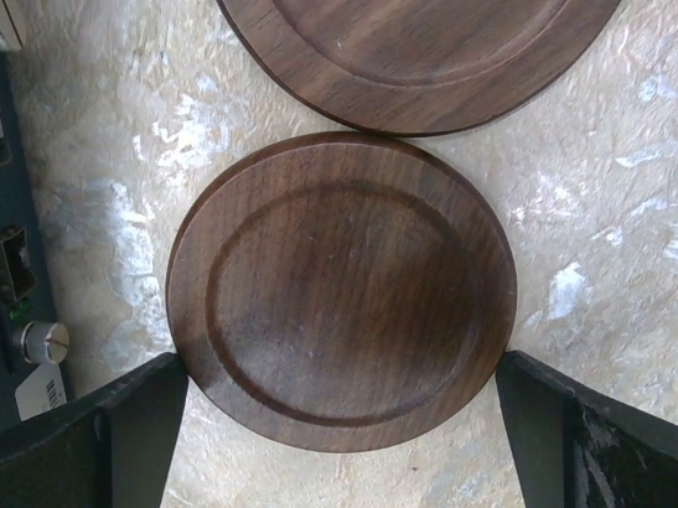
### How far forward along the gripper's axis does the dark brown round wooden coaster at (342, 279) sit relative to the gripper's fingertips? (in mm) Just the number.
6

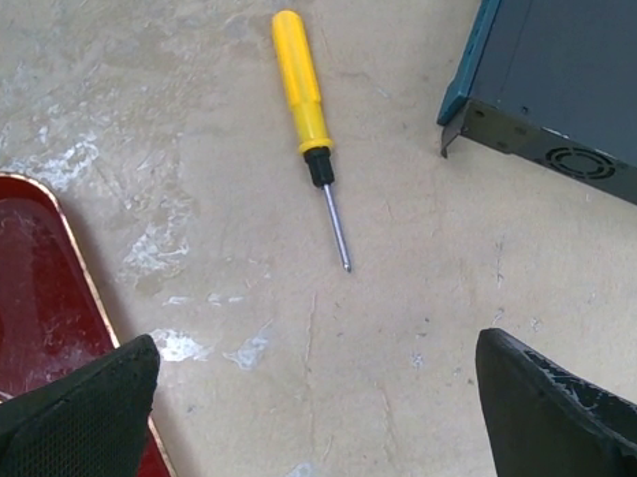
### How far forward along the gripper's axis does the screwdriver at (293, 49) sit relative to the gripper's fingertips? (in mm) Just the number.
208

